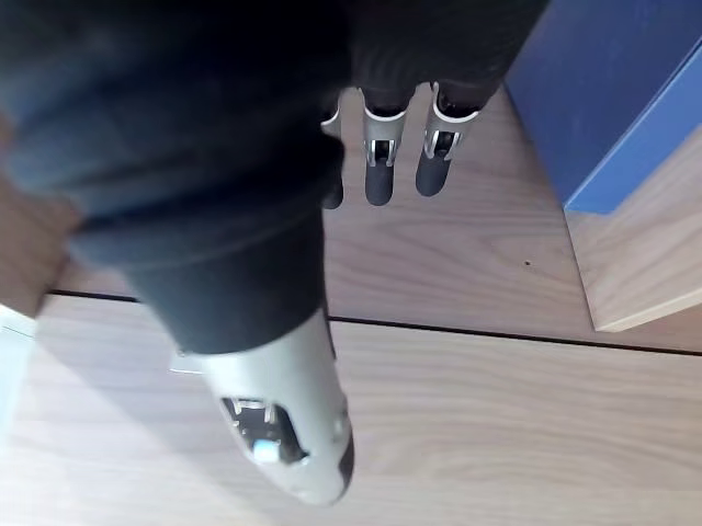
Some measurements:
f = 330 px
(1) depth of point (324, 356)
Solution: 69 mm
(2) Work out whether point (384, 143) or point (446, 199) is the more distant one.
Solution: point (446, 199)
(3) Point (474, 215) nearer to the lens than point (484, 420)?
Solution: no
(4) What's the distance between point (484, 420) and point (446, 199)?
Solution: 179 mm
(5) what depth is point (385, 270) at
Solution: 258 mm
